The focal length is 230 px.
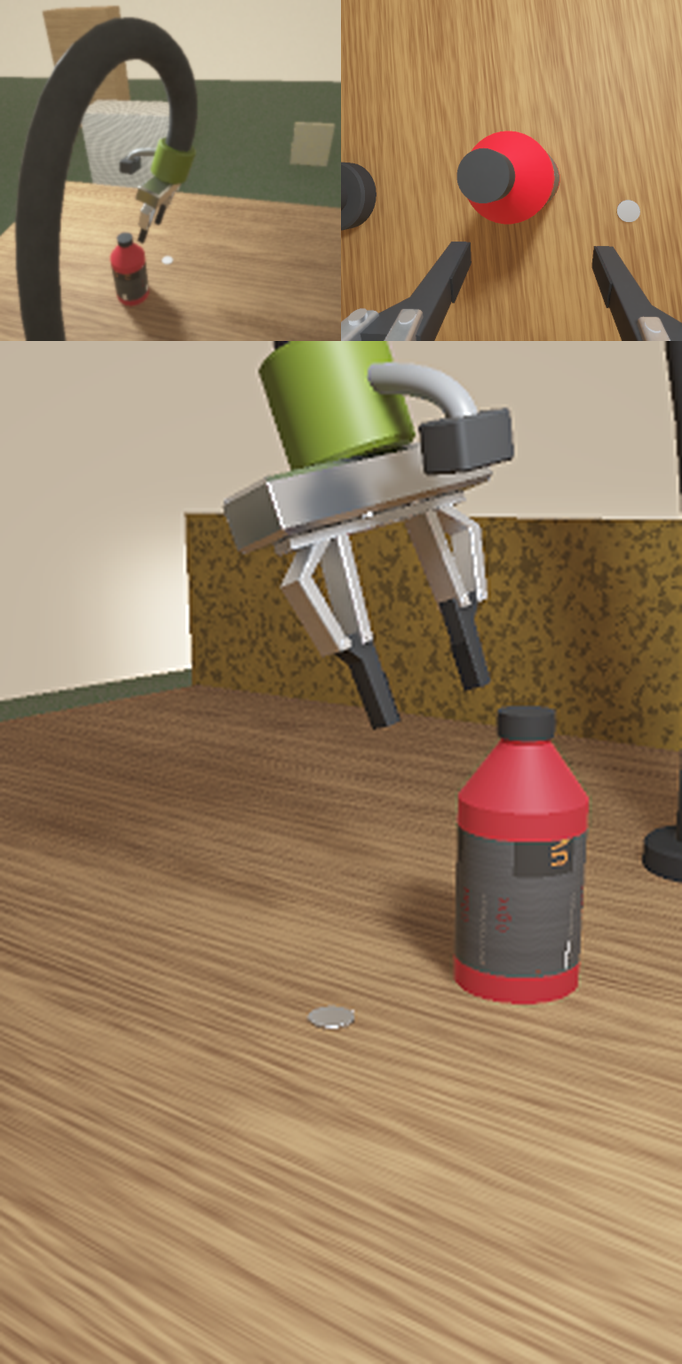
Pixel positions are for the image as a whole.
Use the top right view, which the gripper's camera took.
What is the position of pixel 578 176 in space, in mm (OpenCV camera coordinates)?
(78, 7, 257)

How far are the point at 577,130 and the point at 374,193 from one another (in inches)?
10.82

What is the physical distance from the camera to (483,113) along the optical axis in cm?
29.0

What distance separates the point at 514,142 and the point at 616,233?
0.554 feet

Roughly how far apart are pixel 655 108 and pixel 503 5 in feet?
0.739

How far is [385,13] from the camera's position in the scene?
1.097 ft

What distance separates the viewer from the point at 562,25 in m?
0.270

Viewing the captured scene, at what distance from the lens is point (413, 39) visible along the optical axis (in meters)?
0.321

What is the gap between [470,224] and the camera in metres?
0.288

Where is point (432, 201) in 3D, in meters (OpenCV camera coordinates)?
(-0.100, 0.039, 0.303)

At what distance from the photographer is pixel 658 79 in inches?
9.41

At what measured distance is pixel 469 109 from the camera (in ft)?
0.970

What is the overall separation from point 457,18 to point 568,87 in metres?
0.173

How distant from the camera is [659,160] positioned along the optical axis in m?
0.235

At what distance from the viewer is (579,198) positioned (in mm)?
255

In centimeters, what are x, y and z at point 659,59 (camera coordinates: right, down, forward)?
(16.4, -12.4, 24.0)

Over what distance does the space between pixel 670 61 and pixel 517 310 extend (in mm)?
332
